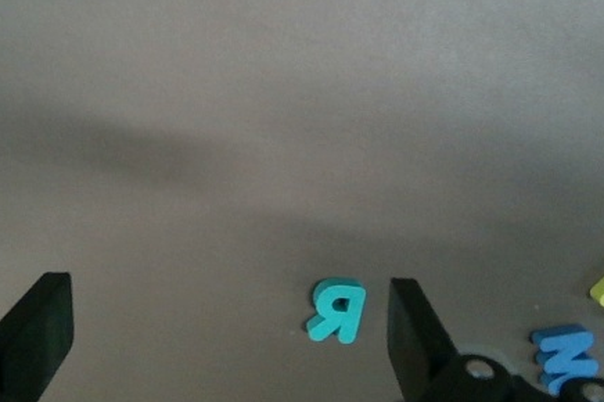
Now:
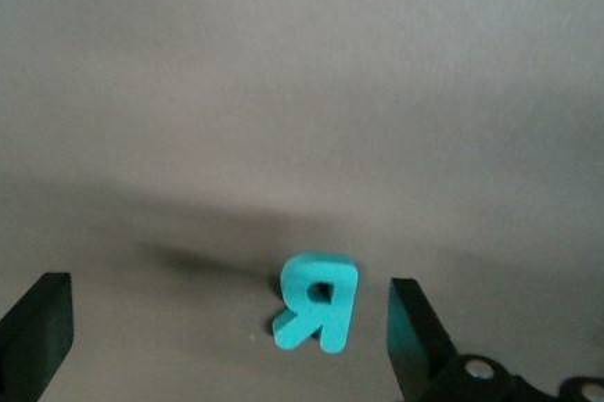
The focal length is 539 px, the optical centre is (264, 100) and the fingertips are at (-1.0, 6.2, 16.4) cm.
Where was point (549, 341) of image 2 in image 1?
[487, 336]
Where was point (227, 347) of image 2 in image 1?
[274, 340]
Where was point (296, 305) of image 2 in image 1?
[324, 312]
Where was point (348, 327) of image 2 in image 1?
[357, 327]
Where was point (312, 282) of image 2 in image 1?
[335, 297]
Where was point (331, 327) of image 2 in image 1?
[346, 327]
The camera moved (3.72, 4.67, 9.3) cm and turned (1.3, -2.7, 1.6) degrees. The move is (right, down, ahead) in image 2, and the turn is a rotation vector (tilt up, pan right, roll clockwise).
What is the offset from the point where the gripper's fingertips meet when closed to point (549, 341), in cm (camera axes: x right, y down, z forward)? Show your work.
Match in image 1: (487, 336)
Lens distortion: small
Without the rotation = (487, 336) rotated by (-1.3, 2.7, -1.6) degrees = (527, 349)
Parallax in x = 527 - 549 = -22 px
Pixels from centre = 527 - 264 = 263 px
Depth = (focal length × move right - pixels from centre × move ahead) / parallax = (539 × 3.72 - 263 × 9.3) / (-22) = (2005.08 - 2445.9) / (-22) = -440.82 / (-22) = 20.0 cm
Right of the camera ≈ 10.7 cm
Down from the camera ≈ 9.1 cm
Offset = (right, down, depth) - fingertips = (10.7, 9.1, 20.0) - (-1.0, 6.2, 16.4) = (11.7, 2.9, 3.6) cm
Between the fingers? no
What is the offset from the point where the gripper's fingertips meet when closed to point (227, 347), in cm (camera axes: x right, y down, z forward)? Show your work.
Match in image 1: (274, 340)
Lens distortion: small
Without the rotation = (274, 340) rotated by (-1.3, 2.7, -1.6) degrees = (307, 355)
Parallax in x = 307 - 227 = 80 px
Pixels from centre = 307 - 264 = 43 px
Depth = (focal length × move right - pixels from centre × move ahead) / parallax = (539 × 3.72 - 43 × 9.3) / 80 = (2005.08 - 399.9) / 80 = 1605.18 / 80 = 20.1 cm
Right of the camera = (x - centre x) × depth / focal length = (227 - 264) × 20.1 / 539 = -1.4 cm
Down from the camera = (y - centre y) × depth / focal length = (347 - 100) × 20.1 / 539 = 9.2 cm
Offset = (right, down, depth) - fingertips = (-1.4, 9.2, 20.1) - (-1.0, 6.2, 16.4) = (-0.4, 3.0, 3.7) cm
Between the fingers? no
